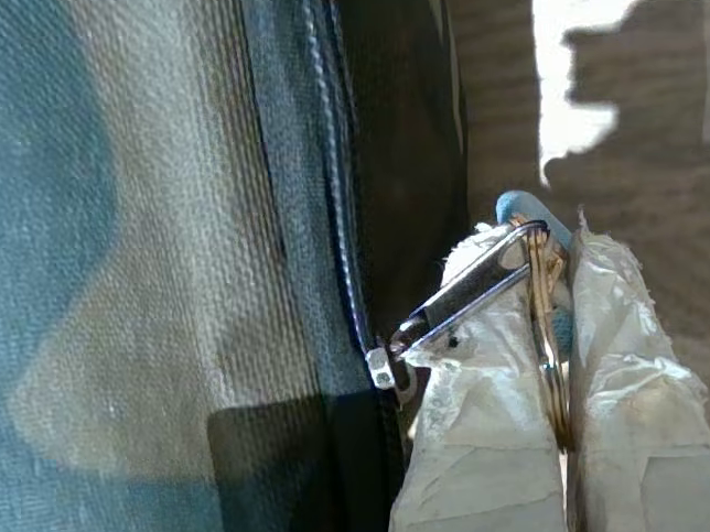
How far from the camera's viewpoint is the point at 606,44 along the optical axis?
0.24 metres

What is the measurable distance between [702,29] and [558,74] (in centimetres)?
5.1

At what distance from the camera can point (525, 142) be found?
0.819 ft

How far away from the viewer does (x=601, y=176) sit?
9.70 inches

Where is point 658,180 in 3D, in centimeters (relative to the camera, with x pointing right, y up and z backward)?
(10.8, 3.1, -24.2)

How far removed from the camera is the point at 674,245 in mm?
245

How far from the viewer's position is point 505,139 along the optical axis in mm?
251

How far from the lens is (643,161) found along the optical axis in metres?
0.24

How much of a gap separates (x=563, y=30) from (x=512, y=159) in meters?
0.05

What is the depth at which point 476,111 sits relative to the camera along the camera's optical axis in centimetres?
25.1

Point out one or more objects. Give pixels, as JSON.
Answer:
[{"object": "metal zipper ring", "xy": [545, 337]}]

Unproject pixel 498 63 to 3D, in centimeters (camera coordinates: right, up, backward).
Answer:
(5.0, 7.0, -24.6)

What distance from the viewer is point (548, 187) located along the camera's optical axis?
251 mm
